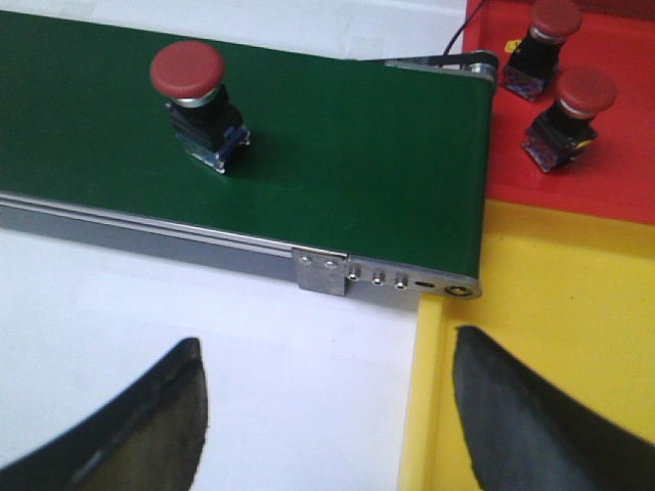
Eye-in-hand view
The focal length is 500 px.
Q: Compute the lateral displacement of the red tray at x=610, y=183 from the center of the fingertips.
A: Right 21 centimetres.
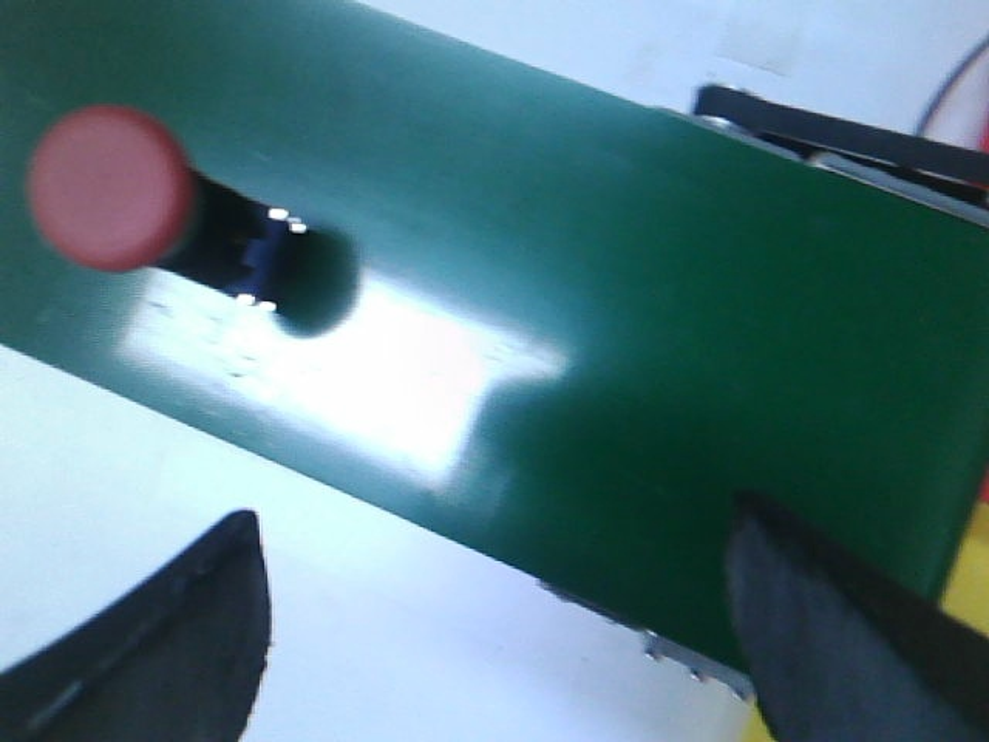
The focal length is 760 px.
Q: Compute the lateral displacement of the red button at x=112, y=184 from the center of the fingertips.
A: Left 8 centimetres.
